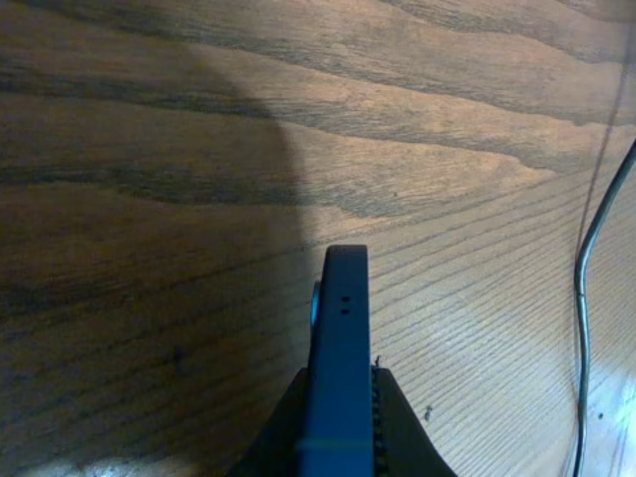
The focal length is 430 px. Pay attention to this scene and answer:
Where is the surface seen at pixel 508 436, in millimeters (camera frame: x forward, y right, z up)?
(205, 94, -98)

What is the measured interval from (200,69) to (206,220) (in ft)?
0.094

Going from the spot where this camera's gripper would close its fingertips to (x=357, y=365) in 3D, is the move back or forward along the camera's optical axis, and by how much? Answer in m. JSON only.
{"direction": "back", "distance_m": 0.022}

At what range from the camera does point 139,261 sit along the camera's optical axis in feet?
0.268

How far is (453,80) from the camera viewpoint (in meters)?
0.125

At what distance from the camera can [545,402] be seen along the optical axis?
0.227 meters

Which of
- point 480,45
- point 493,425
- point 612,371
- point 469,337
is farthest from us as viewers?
point 612,371

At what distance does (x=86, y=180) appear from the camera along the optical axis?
0.074 metres

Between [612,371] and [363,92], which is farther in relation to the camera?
[612,371]

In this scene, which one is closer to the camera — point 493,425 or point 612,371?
point 493,425

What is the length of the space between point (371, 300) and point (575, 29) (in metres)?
0.141

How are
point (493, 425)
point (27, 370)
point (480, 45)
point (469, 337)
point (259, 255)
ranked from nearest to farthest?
point (27, 370) → point (259, 255) → point (480, 45) → point (469, 337) → point (493, 425)

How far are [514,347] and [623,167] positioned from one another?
11.4 centimetres

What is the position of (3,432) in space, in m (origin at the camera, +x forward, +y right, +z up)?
(0.074, -0.052, -0.032)

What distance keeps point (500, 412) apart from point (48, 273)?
192mm

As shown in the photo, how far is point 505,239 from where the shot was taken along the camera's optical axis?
164mm

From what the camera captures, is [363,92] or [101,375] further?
[363,92]

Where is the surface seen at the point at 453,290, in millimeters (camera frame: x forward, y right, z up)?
(148, 48, -18)

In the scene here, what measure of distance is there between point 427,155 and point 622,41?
0.149 metres

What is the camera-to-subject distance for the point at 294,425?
0.067 metres

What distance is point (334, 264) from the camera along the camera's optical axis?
92 millimetres

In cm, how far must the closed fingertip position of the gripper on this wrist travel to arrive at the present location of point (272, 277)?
3.0

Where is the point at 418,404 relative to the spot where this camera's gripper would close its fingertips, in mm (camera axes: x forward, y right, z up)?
(54, 29, -25)

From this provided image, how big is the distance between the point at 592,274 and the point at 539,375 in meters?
0.067

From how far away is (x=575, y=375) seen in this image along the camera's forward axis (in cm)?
25.0

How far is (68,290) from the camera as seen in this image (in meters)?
0.075

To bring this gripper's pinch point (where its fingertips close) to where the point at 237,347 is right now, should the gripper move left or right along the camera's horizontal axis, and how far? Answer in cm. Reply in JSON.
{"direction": "left", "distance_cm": 2.4}
